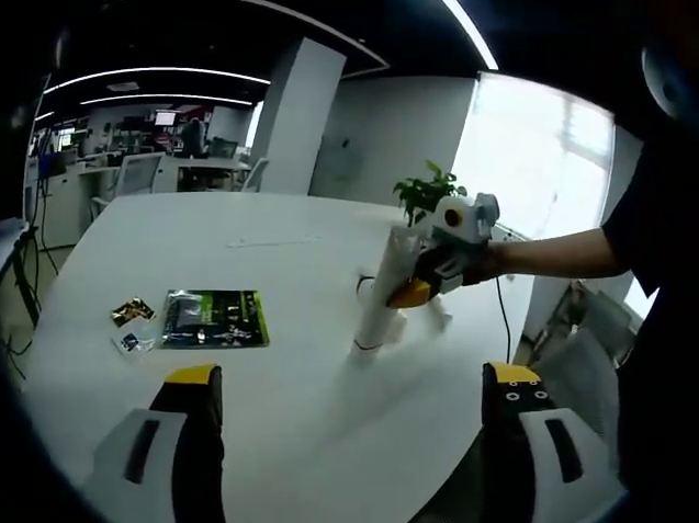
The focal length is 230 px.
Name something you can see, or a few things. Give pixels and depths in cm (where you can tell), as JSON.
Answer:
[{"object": "tall white tube", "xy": [382, 290], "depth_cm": 24.3}, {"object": "green packet", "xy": [214, 317], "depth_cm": 28.4}, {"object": "gold sachet", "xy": [132, 313]}, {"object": "white table", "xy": [250, 246], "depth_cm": 52.0}, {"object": "potted plant", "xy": [426, 192], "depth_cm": 101.7}]

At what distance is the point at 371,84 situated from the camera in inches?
119.37

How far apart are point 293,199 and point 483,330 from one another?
3.205 feet

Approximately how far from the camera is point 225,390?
19.7 cm

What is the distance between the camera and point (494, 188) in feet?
6.858

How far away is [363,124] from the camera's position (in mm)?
3226

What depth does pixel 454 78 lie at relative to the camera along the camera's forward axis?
2.090 metres

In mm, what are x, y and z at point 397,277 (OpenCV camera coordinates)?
(50, 17, 236)

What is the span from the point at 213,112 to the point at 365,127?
4.185m

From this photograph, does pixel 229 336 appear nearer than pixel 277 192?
Yes

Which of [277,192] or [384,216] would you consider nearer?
[384,216]

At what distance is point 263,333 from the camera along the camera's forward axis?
29.3cm

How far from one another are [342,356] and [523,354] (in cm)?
234.1

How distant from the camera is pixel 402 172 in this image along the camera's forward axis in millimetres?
2879

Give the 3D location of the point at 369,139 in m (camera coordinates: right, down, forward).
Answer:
(0.293, -1.844, 3.183)

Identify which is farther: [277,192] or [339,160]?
[339,160]

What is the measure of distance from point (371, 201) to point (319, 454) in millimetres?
3319

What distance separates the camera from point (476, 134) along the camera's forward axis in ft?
6.934
